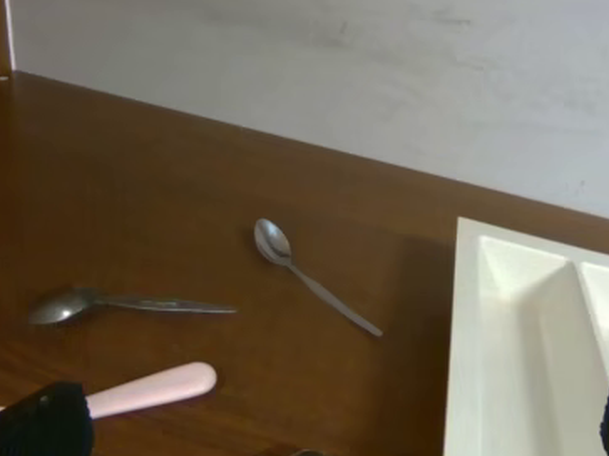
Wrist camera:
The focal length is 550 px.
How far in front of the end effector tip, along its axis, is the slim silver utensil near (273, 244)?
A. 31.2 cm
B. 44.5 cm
A

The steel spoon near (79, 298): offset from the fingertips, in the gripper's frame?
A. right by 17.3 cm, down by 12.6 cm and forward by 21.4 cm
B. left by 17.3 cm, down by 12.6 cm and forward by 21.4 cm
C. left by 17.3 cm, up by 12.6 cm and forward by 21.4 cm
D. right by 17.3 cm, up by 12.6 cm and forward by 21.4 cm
B

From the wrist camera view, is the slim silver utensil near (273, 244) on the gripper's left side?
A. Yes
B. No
A

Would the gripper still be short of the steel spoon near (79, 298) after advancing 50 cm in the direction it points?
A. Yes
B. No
B

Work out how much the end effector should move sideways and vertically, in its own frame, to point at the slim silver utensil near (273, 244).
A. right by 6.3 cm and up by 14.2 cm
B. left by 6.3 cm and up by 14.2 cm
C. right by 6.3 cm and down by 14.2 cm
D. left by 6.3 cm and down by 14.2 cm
D

